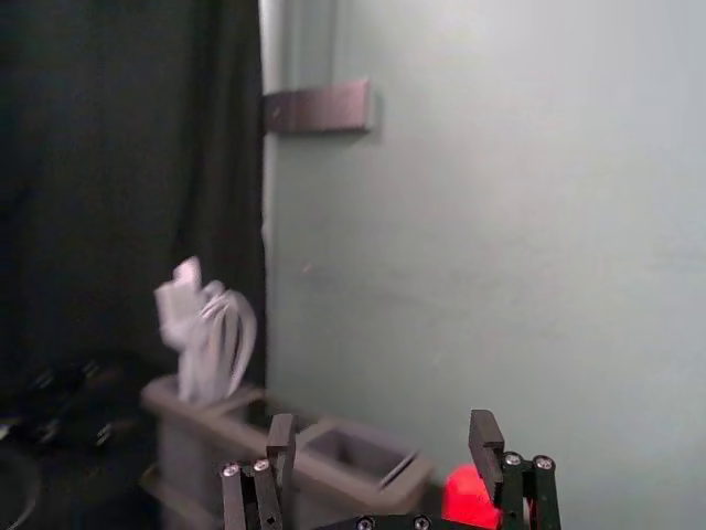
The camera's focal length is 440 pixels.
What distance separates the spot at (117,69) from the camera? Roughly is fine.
Approximately 31 inches.
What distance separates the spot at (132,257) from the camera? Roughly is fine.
Approximately 34 inches.
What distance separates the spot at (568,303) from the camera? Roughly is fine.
Approximately 27 inches.
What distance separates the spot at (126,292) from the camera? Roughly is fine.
Approximately 34 inches.
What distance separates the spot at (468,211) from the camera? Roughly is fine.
Approximately 30 inches.
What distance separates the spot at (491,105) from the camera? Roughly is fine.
Approximately 29 inches.
